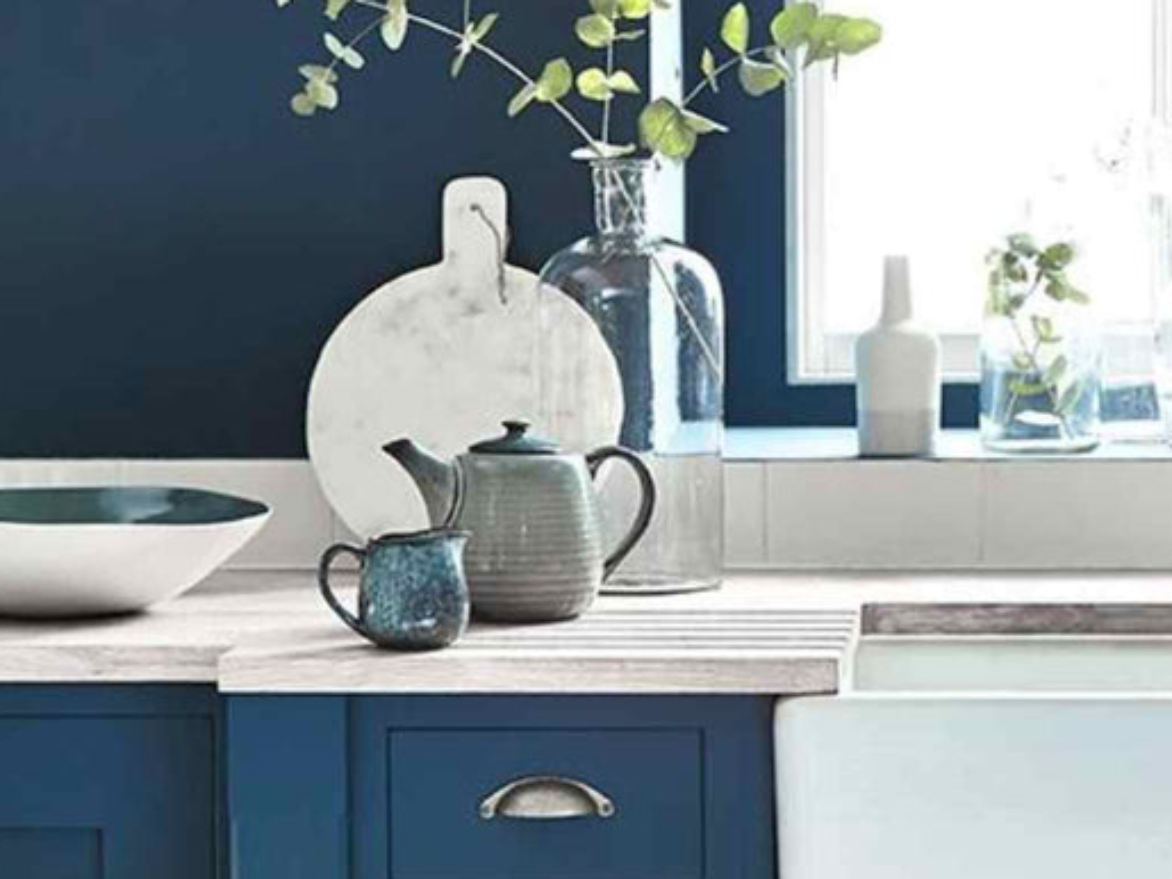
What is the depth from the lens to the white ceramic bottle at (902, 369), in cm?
329.3
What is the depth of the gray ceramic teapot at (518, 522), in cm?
280.7
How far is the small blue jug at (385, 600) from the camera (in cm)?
266.8
